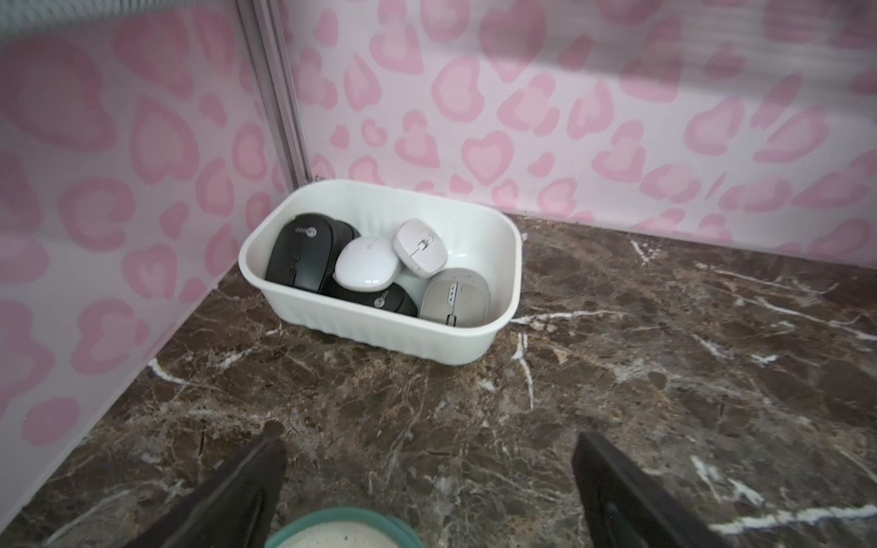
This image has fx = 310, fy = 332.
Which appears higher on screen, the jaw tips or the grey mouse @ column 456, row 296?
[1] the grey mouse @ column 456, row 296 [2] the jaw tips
1
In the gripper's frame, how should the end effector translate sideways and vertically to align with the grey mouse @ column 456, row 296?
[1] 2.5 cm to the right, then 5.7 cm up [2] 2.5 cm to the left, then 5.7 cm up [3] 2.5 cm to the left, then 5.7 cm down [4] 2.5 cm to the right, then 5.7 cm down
4
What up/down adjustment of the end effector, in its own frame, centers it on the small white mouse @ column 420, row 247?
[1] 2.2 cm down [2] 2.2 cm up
1
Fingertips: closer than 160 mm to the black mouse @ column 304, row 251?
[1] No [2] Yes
1
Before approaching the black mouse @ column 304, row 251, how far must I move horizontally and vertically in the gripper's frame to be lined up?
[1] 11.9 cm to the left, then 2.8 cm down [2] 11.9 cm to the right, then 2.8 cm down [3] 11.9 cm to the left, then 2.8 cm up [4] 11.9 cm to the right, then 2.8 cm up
1
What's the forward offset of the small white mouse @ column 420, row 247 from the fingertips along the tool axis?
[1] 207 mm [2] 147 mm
1
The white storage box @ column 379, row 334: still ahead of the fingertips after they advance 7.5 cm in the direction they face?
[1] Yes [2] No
1
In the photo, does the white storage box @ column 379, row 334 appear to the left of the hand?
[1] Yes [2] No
1
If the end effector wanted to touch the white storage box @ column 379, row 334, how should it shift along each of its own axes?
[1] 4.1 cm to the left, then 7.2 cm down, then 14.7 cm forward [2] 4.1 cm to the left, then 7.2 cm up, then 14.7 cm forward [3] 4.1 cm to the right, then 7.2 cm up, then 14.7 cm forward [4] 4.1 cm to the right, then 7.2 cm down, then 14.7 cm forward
1
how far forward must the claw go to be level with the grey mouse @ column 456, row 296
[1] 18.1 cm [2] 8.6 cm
1
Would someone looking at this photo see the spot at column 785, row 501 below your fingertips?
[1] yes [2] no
1
